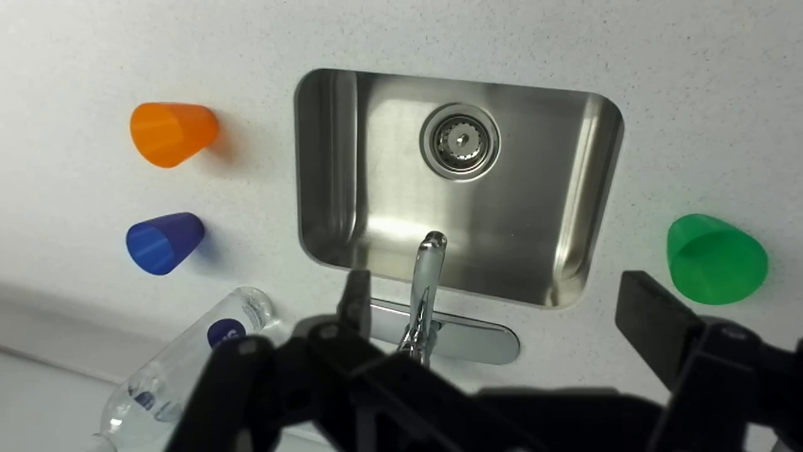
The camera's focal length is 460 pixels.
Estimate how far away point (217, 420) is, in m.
0.09
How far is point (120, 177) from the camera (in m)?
0.69
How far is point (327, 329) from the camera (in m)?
0.12
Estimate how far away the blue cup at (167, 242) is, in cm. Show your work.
Physical size ≈ 7.4 cm
Endpoints: (160, 216), (174, 268)
Size in the image = √((174 − 160)² + (268 − 216)²) = 54 px
Distance from the camera = focal length × physical size / size in the image = 460 × 7.4 / 54 = 63.0 cm
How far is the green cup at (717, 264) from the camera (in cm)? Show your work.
Physical size ≈ 8.5 cm
Endpoints: (717, 218), (717, 304)
Size in the image = 304 − 218 = 86 px
Distance from the camera = focal length × physical size / size in the image = 460 × 8.5 / 86 = 45.5 cm
